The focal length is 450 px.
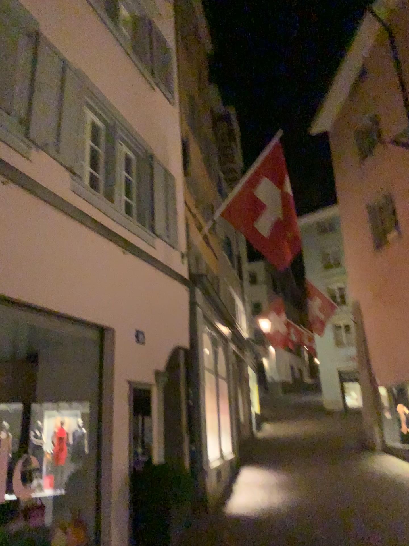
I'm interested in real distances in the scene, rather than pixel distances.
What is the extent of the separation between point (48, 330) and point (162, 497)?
2.01 m

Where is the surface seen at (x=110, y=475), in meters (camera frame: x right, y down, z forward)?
(-0.92, 2.05, 4.47)

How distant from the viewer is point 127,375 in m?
4.93

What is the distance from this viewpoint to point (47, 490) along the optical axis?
13.0 feet

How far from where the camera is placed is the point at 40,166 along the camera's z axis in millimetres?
4180

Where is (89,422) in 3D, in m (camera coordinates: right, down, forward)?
(-1.18, 1.61, 4.70)

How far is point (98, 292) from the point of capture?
475cm

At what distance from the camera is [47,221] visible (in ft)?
13.6

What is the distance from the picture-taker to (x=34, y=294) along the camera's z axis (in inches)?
152

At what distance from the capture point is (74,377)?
15.2ft

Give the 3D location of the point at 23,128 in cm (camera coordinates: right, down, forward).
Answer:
(-162, -125, 407)

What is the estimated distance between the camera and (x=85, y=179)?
15.9 feet

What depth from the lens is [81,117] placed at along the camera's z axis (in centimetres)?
489

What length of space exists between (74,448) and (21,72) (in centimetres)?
361
